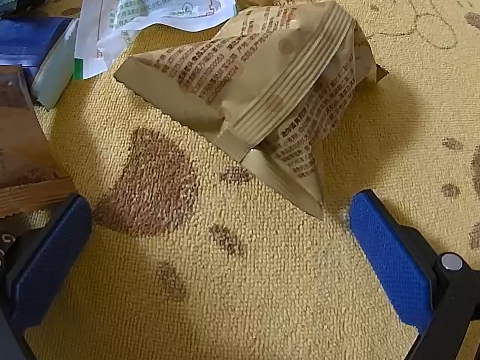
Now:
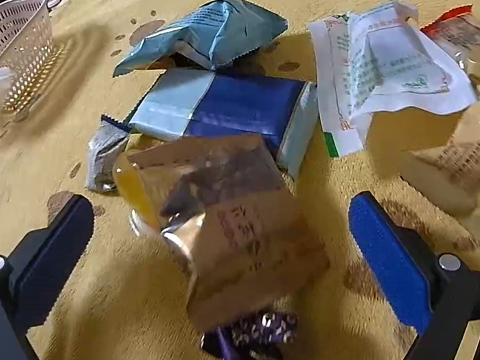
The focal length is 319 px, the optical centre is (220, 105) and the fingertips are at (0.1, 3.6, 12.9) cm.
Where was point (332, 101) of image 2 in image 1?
[93, 33]
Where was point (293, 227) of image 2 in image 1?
[33, 147]
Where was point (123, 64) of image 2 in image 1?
out of view
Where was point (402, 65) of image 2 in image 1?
out of view
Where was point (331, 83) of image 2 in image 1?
[96, 17]
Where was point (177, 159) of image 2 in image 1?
out of view
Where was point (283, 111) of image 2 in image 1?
[46, 45]
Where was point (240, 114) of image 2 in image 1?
[9, 52]
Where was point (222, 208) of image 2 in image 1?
out of view
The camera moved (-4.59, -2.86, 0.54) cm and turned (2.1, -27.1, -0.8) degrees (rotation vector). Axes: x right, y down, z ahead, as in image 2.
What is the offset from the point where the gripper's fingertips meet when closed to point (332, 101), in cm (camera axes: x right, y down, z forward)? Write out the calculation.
Same point in image 1: (93, 33)
Lens distortion: too large to triangulate
Depth: about 15.2 cm
Right of the camera: about 5.6 cm
Down from the camera: about -0.2 cm
From the fingertips = (right, down, depth) - fingertips = (5.6, -0.2, 15.2) - (0.1, 3.6, 12.9) = (5.5, -3.8, 2.3) cm
Would closing now pinch that exact spot? no
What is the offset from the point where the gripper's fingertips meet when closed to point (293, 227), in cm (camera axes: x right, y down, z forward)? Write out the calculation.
Same point in image 1: (33, 147)
Lens distortion: too large to triangulate
Depth: about 12.1 cm
Right of the camera: about 2.9 cm
Down from the camera: about 5.0 cm
From the fingertips = (right, down, depth) - fingertips = (2.9, 5.0, 12.1) - (0.1, 3.6, 12.9) = (2.8, 1.4, -0.8) cm
Would closing now pinch that exact spot? maybe
